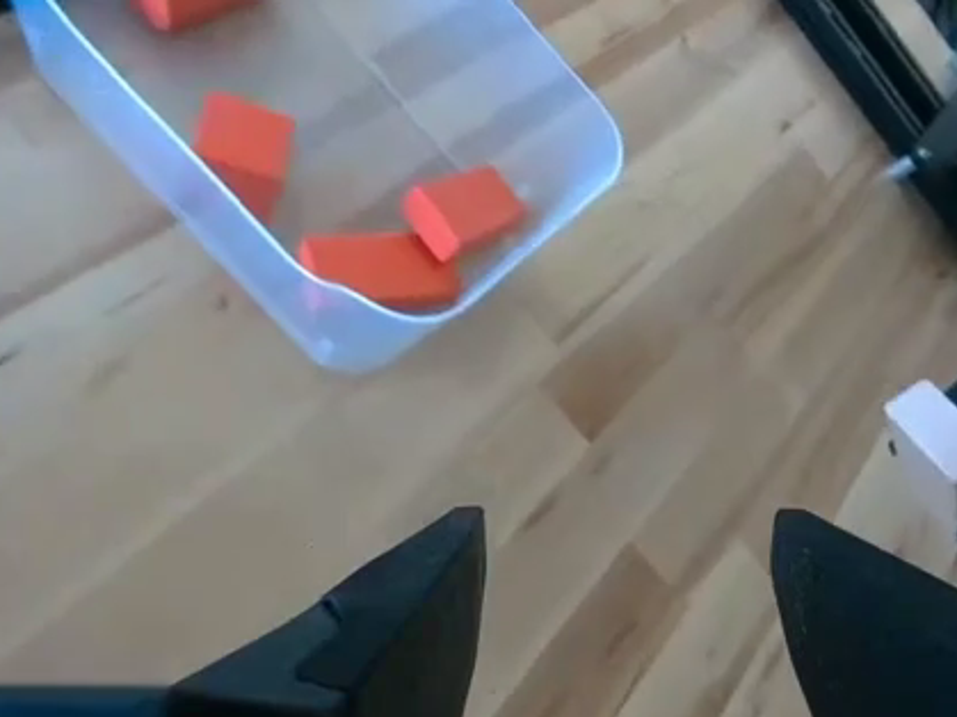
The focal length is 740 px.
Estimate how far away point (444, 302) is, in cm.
31.6
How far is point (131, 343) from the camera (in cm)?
26.2
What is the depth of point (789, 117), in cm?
49.9
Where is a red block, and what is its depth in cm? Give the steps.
Location: (464, 206)
Opposite edges: (447, 176), (481, 245)
Size in pixels = √((481 − 447)² + (245 − 176)²) = 77 px
Physical size ≈ 3.3 cm
Distance = focal length × physical size ÷ size in pixels = 740 × 3.3 ÷ 77 = 31.7 cm
